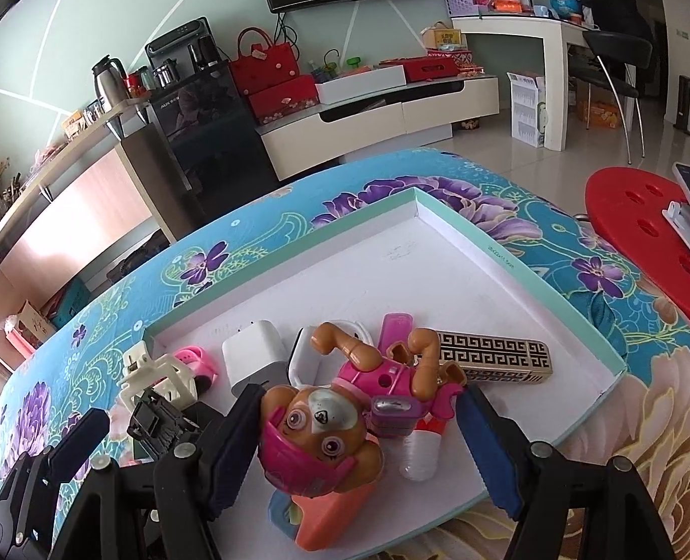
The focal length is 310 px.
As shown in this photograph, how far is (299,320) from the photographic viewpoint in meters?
0.23

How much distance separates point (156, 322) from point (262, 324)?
0.416 feet

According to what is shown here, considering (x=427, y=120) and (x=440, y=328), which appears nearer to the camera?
(x=440, y=328)

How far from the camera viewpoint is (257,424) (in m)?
0.09

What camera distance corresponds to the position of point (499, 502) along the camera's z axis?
0.06 meters

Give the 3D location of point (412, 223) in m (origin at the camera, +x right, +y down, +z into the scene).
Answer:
(0.063, -0.053, 0.280)

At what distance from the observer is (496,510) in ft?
0.35

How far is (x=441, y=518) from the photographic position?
0.316 feet

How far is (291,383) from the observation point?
0.520 ft

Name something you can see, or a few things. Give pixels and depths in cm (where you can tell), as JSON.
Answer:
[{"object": "red stool", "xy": [663, 244]}, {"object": "pink watch", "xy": [195, 360]}, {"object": "gold patterned bar", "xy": [497, 360], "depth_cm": 13.9}]

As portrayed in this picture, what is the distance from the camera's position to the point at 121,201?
1.13m

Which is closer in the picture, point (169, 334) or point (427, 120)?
point (169, 334)

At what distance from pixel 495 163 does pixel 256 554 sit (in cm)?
152.0

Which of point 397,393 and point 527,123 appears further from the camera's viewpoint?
point 527,123

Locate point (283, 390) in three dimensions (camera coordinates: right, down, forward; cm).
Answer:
(-2.1, 3.7, 9.8)

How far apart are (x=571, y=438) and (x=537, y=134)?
5.432 ft

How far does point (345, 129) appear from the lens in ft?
4.06

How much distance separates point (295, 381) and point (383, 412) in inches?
3.06
